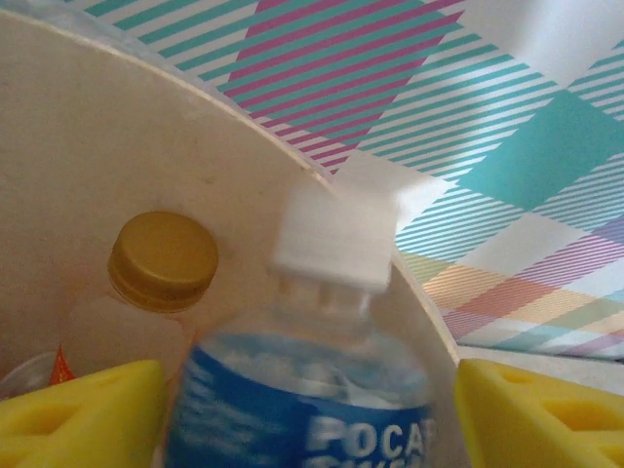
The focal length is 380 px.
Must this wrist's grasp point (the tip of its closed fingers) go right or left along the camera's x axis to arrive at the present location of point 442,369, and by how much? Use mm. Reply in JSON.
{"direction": "right", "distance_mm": 40}

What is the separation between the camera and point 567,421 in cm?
7.0

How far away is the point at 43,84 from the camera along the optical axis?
117 mm

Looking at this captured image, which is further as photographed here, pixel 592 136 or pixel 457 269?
pixel 457 269

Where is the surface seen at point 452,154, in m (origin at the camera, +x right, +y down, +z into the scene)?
(0.097, -0.054, 0.253)

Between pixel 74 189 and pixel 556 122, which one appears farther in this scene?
pixel 556 122

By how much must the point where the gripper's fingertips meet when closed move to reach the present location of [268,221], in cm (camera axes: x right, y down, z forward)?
(-1.5, -4.0, 5.1)

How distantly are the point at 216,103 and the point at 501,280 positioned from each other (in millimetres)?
391

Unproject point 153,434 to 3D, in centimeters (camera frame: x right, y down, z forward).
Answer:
(-3.5, 4.6, 8.7)

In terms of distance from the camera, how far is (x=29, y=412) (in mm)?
68

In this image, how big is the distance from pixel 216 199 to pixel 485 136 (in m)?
0.183

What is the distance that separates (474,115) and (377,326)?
0.531ft

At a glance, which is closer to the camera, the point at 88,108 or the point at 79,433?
the point at 79,433

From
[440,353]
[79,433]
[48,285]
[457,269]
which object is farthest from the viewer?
[457,269]

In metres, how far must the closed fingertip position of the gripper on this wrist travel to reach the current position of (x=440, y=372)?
0.047

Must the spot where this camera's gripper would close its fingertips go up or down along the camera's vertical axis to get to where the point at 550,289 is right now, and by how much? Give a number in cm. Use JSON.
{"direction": "down", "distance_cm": 2.9}

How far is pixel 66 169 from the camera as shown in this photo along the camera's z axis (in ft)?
0.464

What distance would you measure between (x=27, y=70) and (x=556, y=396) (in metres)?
0.158

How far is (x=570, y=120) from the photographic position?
237 mm

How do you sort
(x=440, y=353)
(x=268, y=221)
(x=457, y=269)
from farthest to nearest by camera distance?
1. (x=457, y=269)
2. (x=268, y=221)
3. (x=440, y=353)

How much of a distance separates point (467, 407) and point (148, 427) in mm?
72

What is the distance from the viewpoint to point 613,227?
0.348 meters

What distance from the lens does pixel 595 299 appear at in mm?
489

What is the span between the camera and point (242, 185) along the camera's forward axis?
0.140 meters

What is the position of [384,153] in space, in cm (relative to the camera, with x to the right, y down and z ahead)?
(5.0, -5.3, 24.7)

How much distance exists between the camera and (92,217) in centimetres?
15.8

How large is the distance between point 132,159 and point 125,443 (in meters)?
0.099
